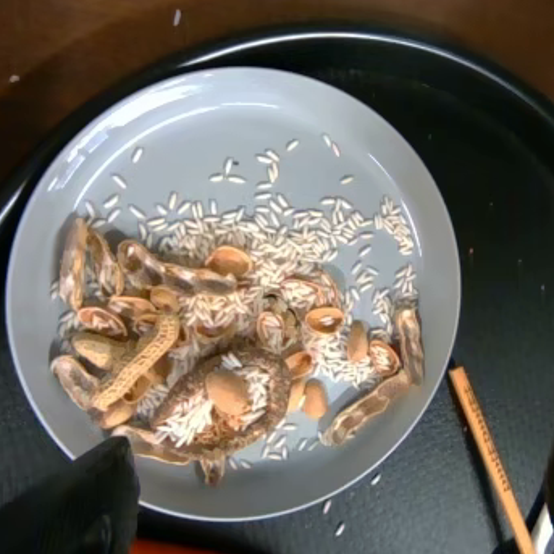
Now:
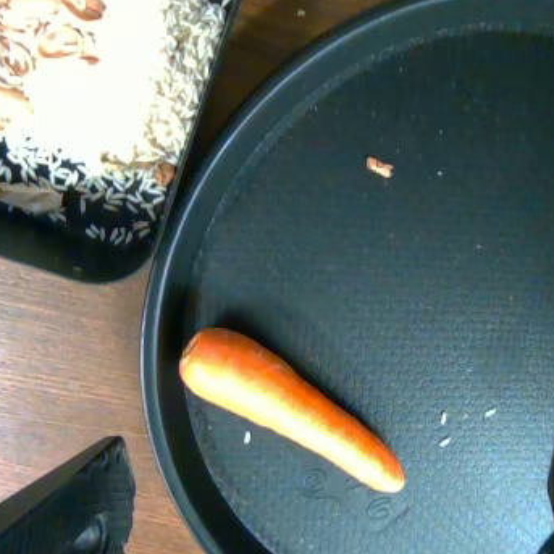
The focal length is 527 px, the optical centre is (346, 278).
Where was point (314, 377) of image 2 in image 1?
hidden
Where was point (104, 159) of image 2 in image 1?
out of view
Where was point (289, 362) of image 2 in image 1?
hidden
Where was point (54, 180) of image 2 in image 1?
out of view
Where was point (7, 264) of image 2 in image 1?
out of view
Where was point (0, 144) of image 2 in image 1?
out of view
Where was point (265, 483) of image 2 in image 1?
out of view
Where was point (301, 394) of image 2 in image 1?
hidden
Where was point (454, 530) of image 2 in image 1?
out of view
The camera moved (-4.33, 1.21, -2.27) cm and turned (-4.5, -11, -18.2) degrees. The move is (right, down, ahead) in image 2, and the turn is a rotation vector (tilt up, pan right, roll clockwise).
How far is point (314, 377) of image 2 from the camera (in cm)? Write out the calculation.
Same point in image 1: hidden, so can't triangulate
Estimated depth ≈ 26.8 cm
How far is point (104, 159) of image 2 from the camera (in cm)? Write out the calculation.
Same point in image 1: out of view, so can't triangulate
Estimated depth ≈ 22.9 cm
